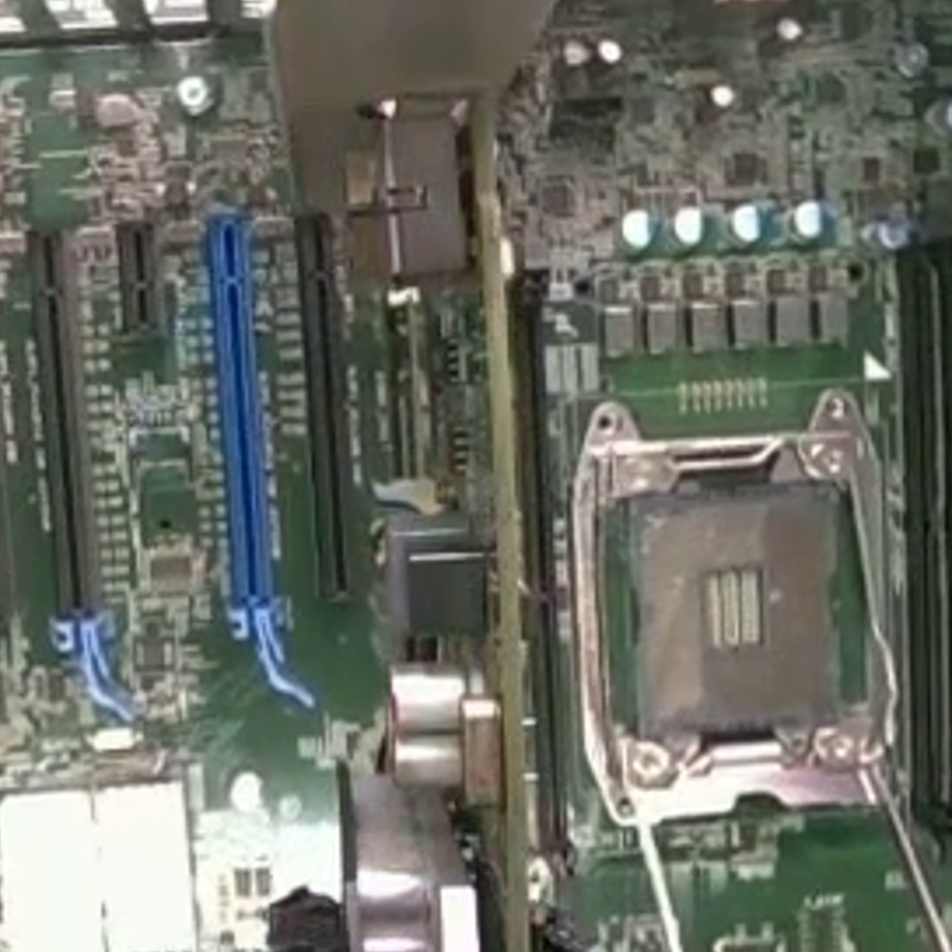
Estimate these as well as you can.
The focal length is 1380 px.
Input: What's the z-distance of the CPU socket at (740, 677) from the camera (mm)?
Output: 335 mm
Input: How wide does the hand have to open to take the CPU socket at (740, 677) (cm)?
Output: 7.4 cm
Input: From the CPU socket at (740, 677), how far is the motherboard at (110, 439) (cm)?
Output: 16.2 cm
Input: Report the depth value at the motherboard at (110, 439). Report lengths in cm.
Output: 32.5 cm
